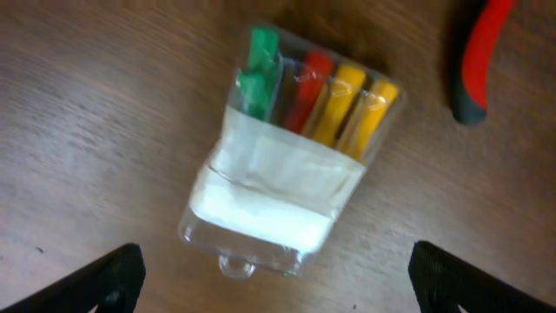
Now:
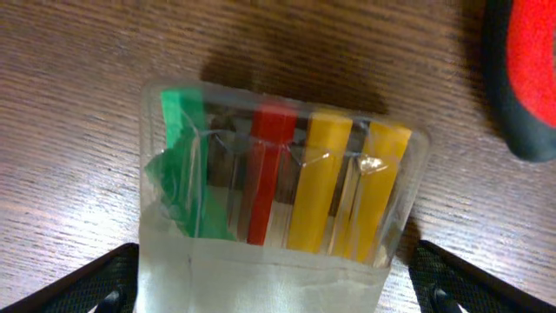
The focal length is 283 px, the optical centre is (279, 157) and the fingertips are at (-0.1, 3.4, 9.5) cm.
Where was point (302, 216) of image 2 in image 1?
[325, 123]
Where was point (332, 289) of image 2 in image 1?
[332, 171]
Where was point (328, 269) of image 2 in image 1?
[334, 158]
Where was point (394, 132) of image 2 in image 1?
[391, 85]
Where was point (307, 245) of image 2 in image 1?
[324, 141]
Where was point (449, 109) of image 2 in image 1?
[425, 84]
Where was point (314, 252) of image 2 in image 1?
[327, 146]
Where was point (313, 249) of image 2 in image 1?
[327, 145]
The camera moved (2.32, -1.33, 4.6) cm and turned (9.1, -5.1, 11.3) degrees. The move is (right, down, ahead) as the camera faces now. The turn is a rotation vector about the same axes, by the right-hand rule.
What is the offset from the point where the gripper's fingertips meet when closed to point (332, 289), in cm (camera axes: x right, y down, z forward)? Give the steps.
In image 1: (332, 171)
Lens distortion: small
Without the rotation = (332, 171) rotated by (-9.1, 5.1, -11.3) degrees = (366, 204)
Parallax in y = 204 - 289 = -85 px
Pixels from centre = 204 - 157 = 47 px
Depth = (focal length * move down - pixels from centre * move ahead) / parallax = (283 * (-1.33) - 47 * 4.6) / (-85) = (-376.39 - 216.2) / (-85) = -592.59 / (-85) = 7.0 cm
Right of the camera = (x - centre x) * depth / focal length = (332 - 279) * 7.0 / 283 = 1.3 cm
Down from the camera = (y - centre y) * depth / focal length = (289 - 157) * 7.0 / 283 = 3.3 cm
Offset = (right, down, depth) - fingertips = (1.3, 3.3, 7.0) - (-0.1, 3.4, 9.5) = (1.4, -0.1, -2.5) cm
Between the fingers? maybe
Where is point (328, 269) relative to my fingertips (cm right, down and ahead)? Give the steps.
In image 1: (334, 158)
Lens distortion: small
Without the rotation = (334, 158) rotated by (-9.1, 5.1, -11.3) degrees = (365, 190)
Parallax in y = 190 - 269 = -79 px
Pixels from centre = 190 - 157 = 33 px
Depth = (focal length * move down - pixels from centre * move ahead) / parallax = (283 * (-1.33) - 33 * 4.6) / (-79) = (-376.39 - 151.8) / (-79) = -528.19 / (-79) = 6.7 cm
Right of the camera = (x - centre x) * depth / focal length = (328 - 279) * 6.7 / 283 = 1.2 cm
Down from the camera = (y - centre y) * depth / focal length = (269 - 157) * 6.7 / 283 = 2.7 cm
Offset = (right, down, depth) - fingertips = (1.2, 2.7, 6.7) - (-0.1, 3.4, 9.5) = (1.3, -0.7, -2.8) cm
Between the fingers? no
